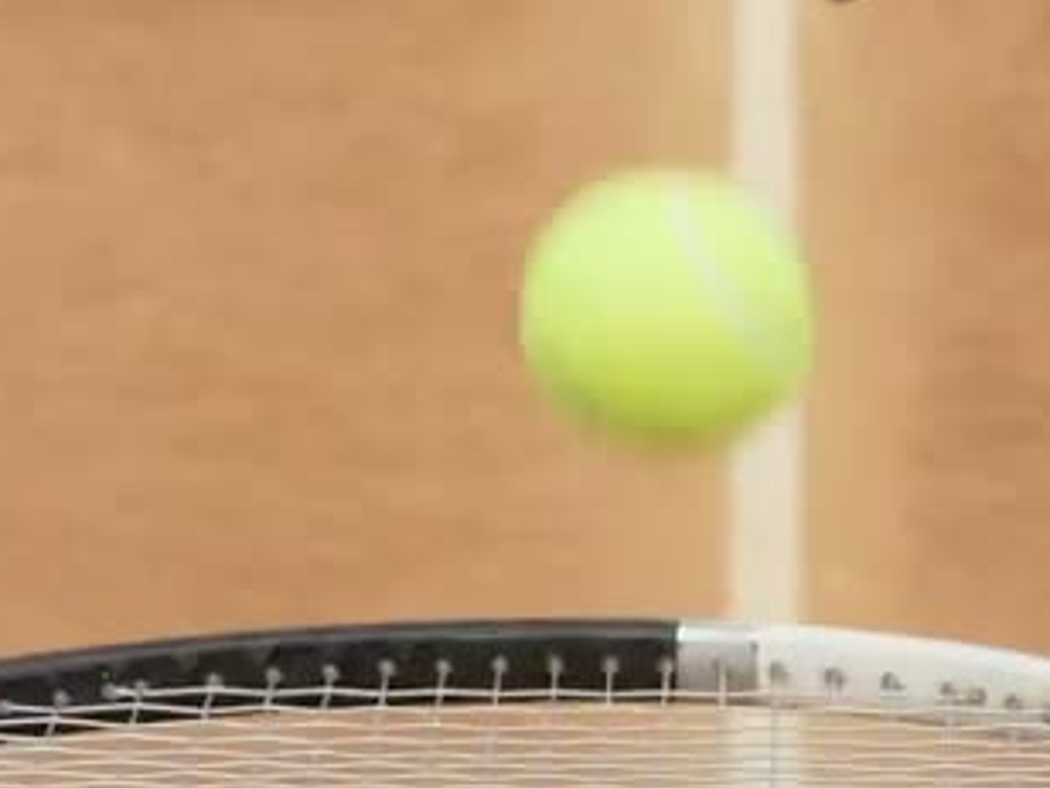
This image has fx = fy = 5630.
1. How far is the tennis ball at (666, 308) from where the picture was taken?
124.5 cm
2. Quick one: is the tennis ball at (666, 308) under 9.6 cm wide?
Yes
